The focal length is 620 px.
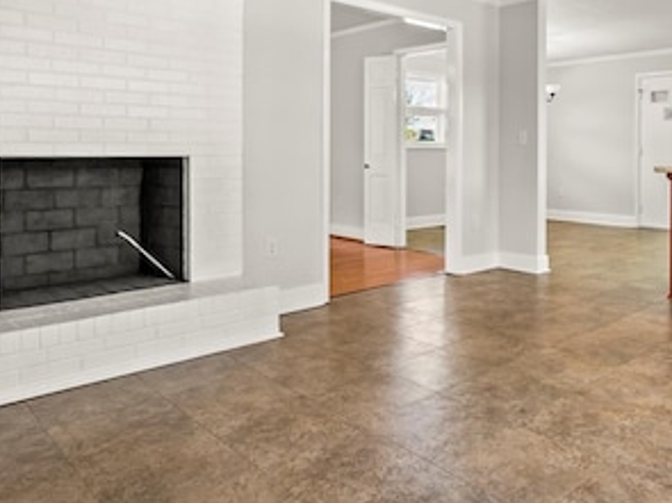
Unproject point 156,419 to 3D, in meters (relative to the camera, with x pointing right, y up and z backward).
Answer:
(-0.69, -0.67, -2.89)

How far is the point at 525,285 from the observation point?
491cm

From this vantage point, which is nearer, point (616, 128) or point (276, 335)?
point (276, 335)

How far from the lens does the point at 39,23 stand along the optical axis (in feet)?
11.4

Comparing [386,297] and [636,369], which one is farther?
[386,297]

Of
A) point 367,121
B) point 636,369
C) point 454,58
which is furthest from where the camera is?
point 367,121

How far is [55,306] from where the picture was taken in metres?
3.61

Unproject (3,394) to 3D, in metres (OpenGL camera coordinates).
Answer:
(-1.40, -0.60, -3.21)

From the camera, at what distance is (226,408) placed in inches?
116

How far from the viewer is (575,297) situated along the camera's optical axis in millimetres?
4467

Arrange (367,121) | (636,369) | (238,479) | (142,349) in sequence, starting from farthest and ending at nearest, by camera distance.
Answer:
(367,121)
(142,349)
(636,369)
(238,479)

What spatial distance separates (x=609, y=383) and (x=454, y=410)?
789 millimetres

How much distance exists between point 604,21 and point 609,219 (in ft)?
11.1

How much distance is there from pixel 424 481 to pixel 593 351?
1.58 metres

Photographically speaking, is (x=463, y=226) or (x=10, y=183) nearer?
(x=10, y=183)

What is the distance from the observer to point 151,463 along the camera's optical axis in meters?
2.49

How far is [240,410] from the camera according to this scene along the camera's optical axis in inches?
114

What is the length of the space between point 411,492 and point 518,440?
52 centimetres

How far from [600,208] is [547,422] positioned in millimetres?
6975

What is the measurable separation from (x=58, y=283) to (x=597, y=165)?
7.14 metres

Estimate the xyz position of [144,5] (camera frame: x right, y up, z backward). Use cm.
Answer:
(-107, 144, -375)

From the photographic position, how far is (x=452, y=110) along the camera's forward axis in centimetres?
545

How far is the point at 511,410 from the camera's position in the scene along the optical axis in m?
2.62
